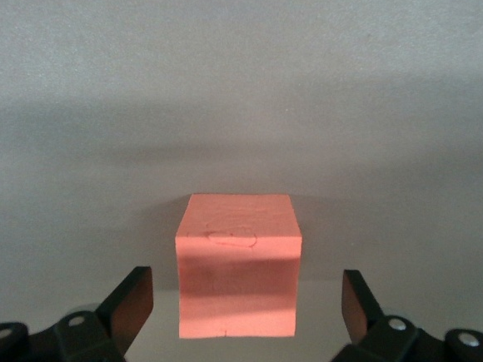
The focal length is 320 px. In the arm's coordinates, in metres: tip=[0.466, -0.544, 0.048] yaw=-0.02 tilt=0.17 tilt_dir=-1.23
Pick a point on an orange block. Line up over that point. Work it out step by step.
Orange block: pixel (236, 240)
Where the gripper would land: (248, 287)
Offset right in the image: about -0.004 m
Offset up in the image: about 0.030 m
Image right, in the arm's axes = (cos(yaw), sin(yaw)) = (cos(-0.02), sin(-0.02)) = (1.000, -0.020)
Image up, in the arm's axes = (-sin(yaw), cos(yaw)) = (0.020, 1.000)
Move = offset right * image right + offset up * image up = -0.004 * (1.000, -0.020) + 0.030 * (0.020, 1.000) = (-0.003, 0.030) m
New position = tip + move = (0.466, -0.544) + (-0.003, 0.030) = (0.463, -0.514) m
Distance to move = sqrt((-0.003)^2 + 0.030^2) = 0.030 m
Lined up before the move (within 0.02 m)? 0.030 >= 0.02, so no
